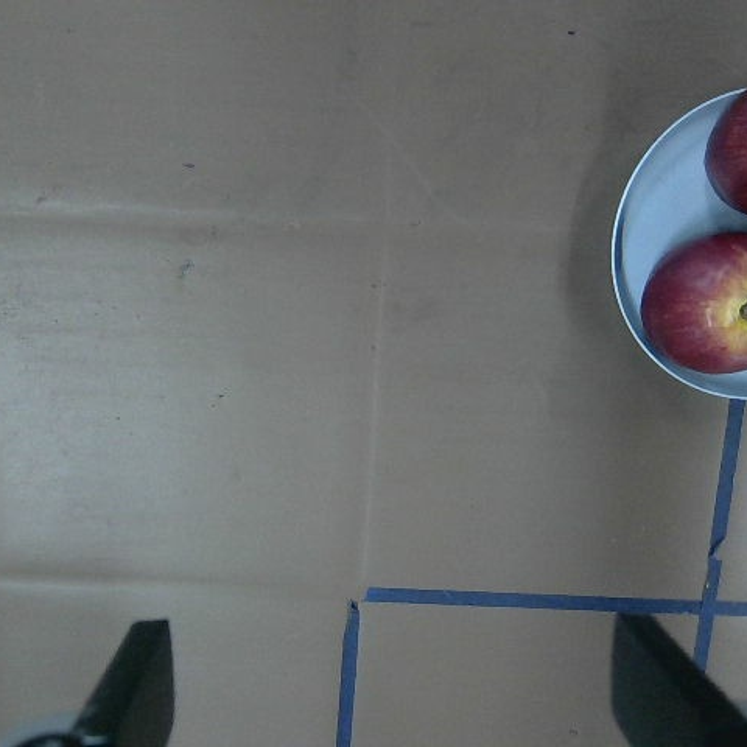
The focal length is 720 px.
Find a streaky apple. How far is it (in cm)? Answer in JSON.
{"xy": [724, 302], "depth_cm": 38.2}
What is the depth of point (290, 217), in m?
0.44
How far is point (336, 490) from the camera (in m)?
0.47
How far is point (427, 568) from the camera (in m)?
0.47
